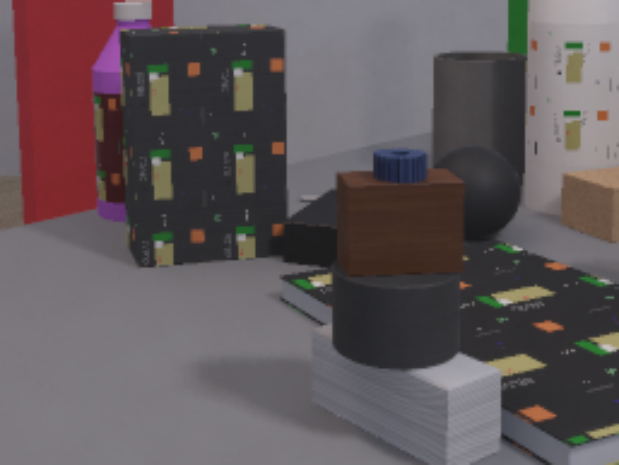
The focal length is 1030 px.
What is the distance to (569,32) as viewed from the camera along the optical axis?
2.621 ft

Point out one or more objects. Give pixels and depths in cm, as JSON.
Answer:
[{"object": "block", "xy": [401, 225], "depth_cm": 44.6}, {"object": "cylinder", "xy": [396, 319], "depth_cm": 44.2}, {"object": "mug", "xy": [480, 104], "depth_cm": 90.0}]

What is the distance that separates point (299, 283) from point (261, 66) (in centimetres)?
15.7

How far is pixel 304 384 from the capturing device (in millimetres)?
526

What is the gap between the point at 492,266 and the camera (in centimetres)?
66.3

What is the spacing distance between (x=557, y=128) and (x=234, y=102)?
27.5cm

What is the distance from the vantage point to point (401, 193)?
443mm

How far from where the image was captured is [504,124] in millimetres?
907

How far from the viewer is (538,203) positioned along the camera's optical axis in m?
0.850

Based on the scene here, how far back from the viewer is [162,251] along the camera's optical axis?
0.704 metres

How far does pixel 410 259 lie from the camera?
451 mm

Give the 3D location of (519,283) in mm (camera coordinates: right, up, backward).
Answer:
(122, -28, -632)

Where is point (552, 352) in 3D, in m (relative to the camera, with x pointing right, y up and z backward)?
(0.117, -0.057, -0.530)
